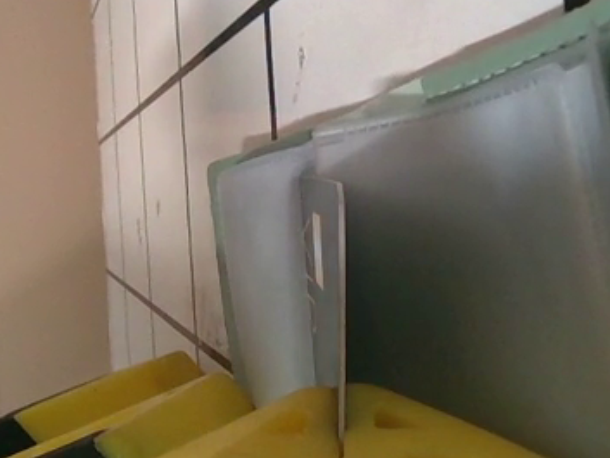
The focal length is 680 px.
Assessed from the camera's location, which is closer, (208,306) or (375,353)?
(375,353)

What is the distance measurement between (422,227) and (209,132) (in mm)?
136

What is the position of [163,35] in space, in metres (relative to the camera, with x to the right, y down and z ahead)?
(-0.059, -0.080, 0.280)

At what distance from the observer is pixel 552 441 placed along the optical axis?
7.8 cm

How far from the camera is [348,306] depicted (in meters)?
0.122

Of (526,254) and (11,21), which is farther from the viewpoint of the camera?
(11,21)

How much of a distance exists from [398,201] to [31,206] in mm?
539

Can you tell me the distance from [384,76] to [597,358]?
2.33 inches

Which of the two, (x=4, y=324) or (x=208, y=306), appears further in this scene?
(x=4, y=324)

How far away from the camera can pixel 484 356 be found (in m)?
0.088

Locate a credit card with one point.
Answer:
[322,272]

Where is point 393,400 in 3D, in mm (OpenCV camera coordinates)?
(11, 21, 86)

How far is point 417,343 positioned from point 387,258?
14mm

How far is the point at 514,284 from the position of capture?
81 millimetres

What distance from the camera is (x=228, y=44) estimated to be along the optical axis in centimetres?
19.3

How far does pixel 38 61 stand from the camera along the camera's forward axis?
0.579 m

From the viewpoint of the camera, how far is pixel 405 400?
3.36 inches

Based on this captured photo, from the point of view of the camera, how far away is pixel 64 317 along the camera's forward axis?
595mm
